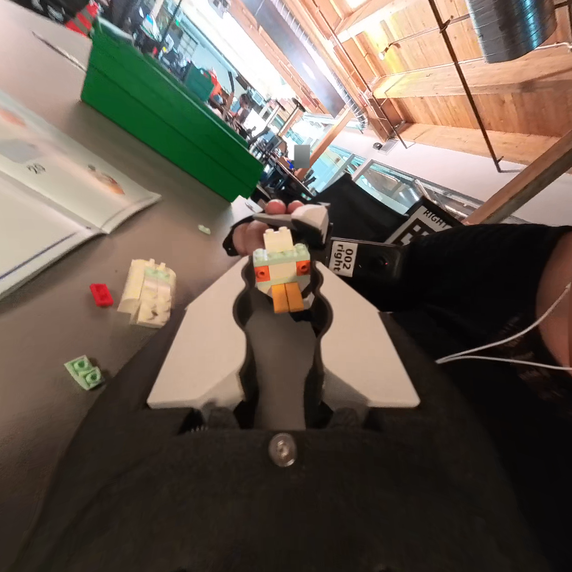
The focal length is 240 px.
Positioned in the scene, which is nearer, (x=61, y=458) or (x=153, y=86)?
(x=61, y=458)

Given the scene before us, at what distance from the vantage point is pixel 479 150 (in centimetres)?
383.6

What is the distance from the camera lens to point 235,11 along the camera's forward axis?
461.2 centimetres

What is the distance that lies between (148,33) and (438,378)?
638.5cm

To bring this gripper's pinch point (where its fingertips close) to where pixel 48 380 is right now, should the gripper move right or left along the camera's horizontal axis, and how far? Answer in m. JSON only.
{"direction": "left", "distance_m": 0.106}

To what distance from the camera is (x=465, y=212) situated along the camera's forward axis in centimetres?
376.6

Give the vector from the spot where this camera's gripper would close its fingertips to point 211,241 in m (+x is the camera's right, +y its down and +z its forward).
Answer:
(-0.098, -0.043, 0.164)

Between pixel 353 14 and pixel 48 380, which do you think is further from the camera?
pixel 353 14

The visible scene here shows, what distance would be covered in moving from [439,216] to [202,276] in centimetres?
88.8

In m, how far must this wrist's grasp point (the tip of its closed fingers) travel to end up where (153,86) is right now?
0.393

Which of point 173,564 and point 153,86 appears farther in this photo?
point 153,86

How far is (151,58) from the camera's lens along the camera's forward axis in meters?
0.468

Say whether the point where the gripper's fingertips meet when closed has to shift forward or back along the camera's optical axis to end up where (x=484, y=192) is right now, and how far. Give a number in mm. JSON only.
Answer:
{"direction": "forward", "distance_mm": 3336}

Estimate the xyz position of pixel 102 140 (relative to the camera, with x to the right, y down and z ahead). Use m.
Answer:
(-0.235, -0.187, 0.308)

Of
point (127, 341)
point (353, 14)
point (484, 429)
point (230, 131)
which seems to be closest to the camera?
point (127, 341)

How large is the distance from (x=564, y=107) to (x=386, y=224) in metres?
3.764

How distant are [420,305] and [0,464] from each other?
41.4 centimetres

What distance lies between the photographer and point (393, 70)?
4.549 metres

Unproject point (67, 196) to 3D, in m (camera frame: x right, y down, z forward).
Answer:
(-0.170, -0.070, 0.187)

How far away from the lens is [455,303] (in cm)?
31.2

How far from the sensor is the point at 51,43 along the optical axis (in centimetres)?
45.6

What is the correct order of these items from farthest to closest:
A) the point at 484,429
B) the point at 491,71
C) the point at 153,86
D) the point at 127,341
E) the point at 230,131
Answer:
1. the point at 491,71
2. the point at 230,131
3. the point at 153,86
4. the point at 484,429
5. the point at 127,341

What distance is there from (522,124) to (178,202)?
16.376 ft

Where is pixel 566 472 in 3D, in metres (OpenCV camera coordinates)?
(0.204, 0.136, 0.174)

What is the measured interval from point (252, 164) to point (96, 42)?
0.807 feet

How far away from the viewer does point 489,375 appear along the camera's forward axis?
236 mm

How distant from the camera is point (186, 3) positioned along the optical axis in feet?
14.828
